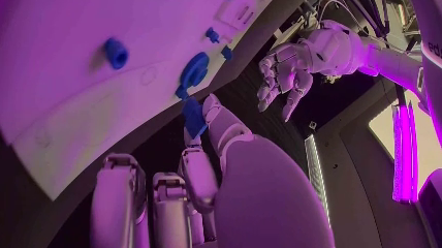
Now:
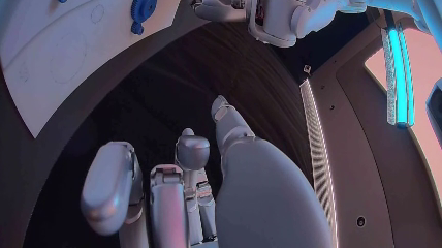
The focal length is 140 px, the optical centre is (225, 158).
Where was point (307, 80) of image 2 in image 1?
[312, 136]
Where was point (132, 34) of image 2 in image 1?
[175, 97]
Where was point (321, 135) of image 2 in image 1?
[323, 192]
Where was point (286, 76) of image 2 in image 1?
[292, 131]
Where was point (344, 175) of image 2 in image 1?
[344, 234]
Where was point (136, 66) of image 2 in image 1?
[168, 122]
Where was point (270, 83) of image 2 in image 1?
[278, 138]
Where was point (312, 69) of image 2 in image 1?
[317, 126]
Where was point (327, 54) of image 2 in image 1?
[333, 112]
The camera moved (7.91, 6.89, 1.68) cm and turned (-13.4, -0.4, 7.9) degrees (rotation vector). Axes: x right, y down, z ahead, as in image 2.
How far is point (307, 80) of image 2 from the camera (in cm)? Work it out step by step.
Match in image 1: (312, 136)
Lens distortion: too large to triangulate
Estimated depth ≈ 255.7 cm
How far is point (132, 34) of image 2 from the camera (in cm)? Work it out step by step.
Match in image 1: (175, 97)
Lens distortion: too large to triangulate
Estimated depth ≈ 20.7 cm
